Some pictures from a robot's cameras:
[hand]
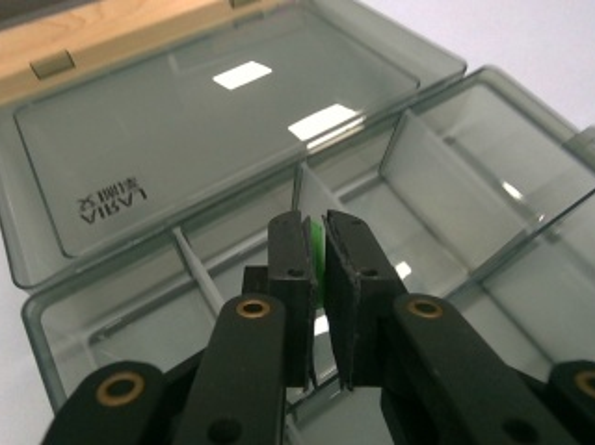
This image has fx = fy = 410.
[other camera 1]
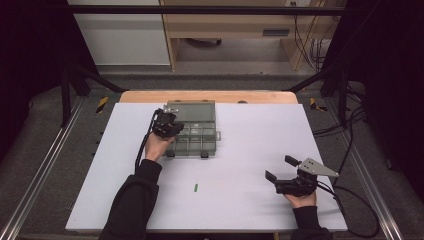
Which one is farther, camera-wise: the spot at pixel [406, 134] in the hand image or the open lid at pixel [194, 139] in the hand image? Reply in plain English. Looks like the open lid at pixel [194, 139] in the hand image.
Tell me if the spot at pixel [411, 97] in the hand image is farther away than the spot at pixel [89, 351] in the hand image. yep
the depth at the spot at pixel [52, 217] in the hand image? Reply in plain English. About 0.152 meters from the camera.
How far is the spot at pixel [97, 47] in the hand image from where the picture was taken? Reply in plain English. Depth: 0.215 meters.
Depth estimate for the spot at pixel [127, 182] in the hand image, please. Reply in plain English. Approximately 0.165 meters.
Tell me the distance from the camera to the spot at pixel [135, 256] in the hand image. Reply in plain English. It's about 0.134 meters away.
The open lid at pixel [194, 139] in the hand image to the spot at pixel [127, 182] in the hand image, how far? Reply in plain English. About 0.039 meters.
